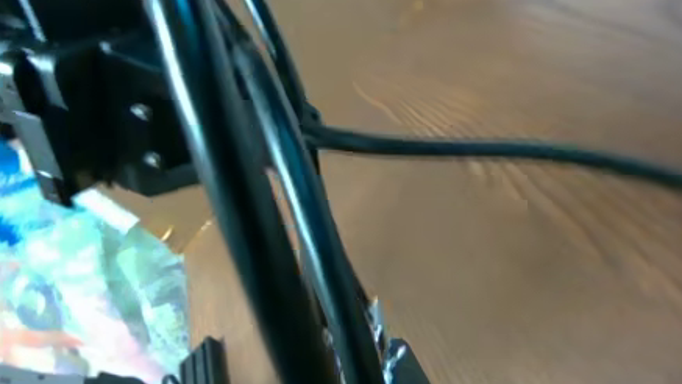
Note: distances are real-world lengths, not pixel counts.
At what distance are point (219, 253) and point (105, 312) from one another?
0.34 m

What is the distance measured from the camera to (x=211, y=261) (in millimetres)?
878

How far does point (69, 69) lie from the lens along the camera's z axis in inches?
7.18

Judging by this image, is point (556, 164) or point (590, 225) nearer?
point (590, 225)

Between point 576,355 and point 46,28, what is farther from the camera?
point 576,355

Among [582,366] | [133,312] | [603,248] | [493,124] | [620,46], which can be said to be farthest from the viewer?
[133,312]

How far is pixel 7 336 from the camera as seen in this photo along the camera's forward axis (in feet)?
3.23

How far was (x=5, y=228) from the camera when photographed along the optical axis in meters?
0.91

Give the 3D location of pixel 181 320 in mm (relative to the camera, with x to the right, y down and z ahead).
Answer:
(-341, 277, 1084)

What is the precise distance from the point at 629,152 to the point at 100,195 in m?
0.86

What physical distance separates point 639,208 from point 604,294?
0.08m

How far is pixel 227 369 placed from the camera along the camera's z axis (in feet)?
2.10

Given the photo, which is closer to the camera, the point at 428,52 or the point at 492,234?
the point at 492,234

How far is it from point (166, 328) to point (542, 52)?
0.90 meters

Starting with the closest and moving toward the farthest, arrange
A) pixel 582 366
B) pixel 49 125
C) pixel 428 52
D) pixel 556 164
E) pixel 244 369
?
pixel 49 125 < pixel 582 366 < pixel 556 164 < pixel 244 369 < pixel 428 52

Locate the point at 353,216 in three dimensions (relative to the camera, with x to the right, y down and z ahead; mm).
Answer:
(16, 31, 652)

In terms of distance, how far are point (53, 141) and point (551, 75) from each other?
0.51 metres

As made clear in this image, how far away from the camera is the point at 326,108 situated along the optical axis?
94.1 centimetres

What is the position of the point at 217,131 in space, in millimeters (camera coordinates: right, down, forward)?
(-13, -6, 55)

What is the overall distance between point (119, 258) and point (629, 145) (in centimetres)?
89.9

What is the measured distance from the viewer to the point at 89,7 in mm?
203

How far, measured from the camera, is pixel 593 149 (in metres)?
0.45

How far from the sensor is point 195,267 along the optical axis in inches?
35.77
